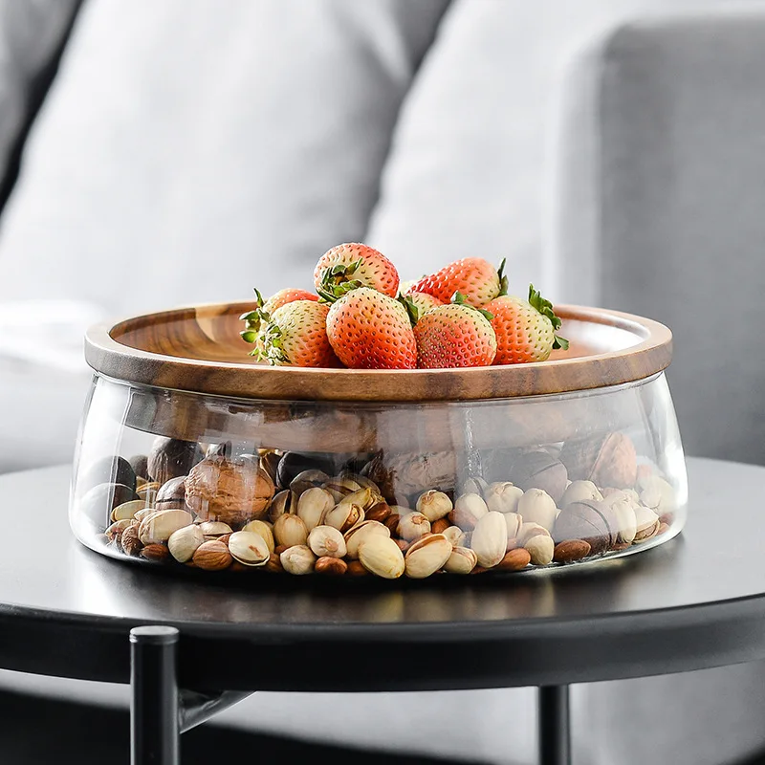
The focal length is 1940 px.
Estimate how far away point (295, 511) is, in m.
0.788
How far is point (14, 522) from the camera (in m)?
0.887
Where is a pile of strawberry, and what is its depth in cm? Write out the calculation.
Location: (402, 318)
Endpoints: (244, 316), (559, 321)
Size in pixels = sqrt((559 - 244)^2 + (321 - 316)^2) = 315 px
Real size ≈ 13.7 cm
Depth = focal length * real size / size in pixels = 1940 * 13.7 / 315 = 84.4 cm
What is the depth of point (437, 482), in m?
0.782
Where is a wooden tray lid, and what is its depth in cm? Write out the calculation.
Location: (238, 374)
Endpoints: (85, 355), (668, 360)
Size in pixels = sqrt((668 - 85)^2 + (360 - 355)^2) = 583 px
Real size ≈ 24.2 cm
Depth = focal length * real size / size in pixels = 1940 * 24.2 / 583 = 80.5 cm
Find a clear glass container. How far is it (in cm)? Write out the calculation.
Location: (371, 463)
Endpoints: (79, 458), (682, 463)
Size in pixels = sqrt((682 - 79)^2 + (463 - 458)^2) = 603 px
Real size ≈ 24.6 cm
Depth = focal length * real size / size in pixels = 1940 * 24.6 / 603 = 79.1 cm
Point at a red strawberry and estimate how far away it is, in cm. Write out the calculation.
Location: (465, 281)
Endpoints: (409, 288), (506, 279)
Size in pixels = sqrt((506 - 409)^2 + (288 - 279)^2) = 97 px
Real size ≈ 4.5 cm
Depth = focal length * real size / size in pixels = 1940 * 4.5 / 97 = 90.0 cm
